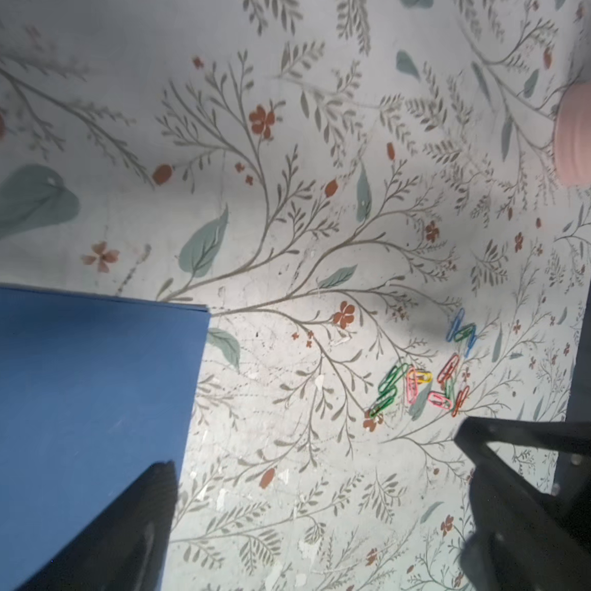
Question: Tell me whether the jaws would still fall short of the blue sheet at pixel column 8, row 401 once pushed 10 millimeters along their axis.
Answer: yes

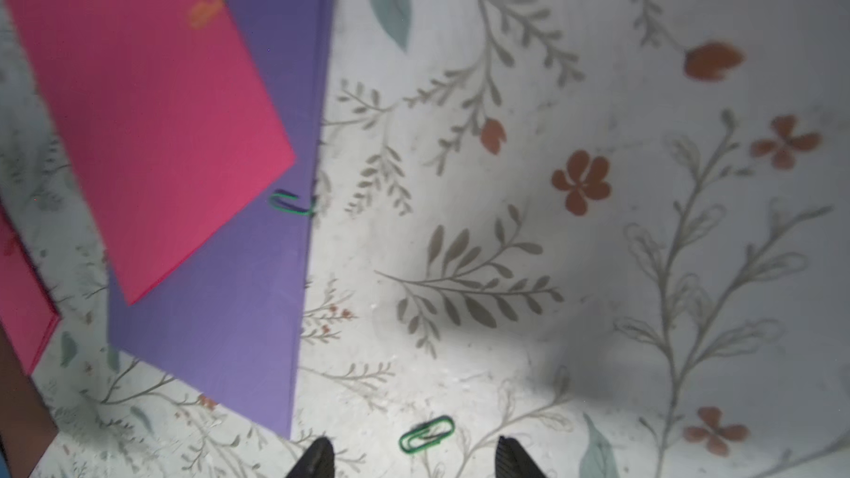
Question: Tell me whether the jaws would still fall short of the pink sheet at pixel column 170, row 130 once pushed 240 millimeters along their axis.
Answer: no

